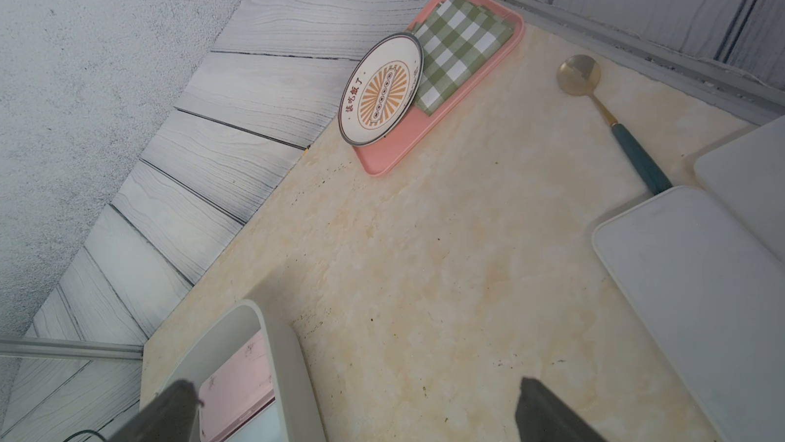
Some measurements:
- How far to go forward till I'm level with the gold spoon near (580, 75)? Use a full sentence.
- The forward offset of the gold spoon near (580, 75) from the gripper's fingertips along the tool axis is 333 millimeters.
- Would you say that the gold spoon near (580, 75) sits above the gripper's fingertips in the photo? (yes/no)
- Yes.
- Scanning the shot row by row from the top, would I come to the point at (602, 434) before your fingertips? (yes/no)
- No.
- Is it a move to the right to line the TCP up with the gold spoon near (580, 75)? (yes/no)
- yes
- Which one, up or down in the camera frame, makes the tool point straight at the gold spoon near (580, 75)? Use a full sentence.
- To line up on the gold spoon near (580, 75), the camera view shows the gripper should go up.
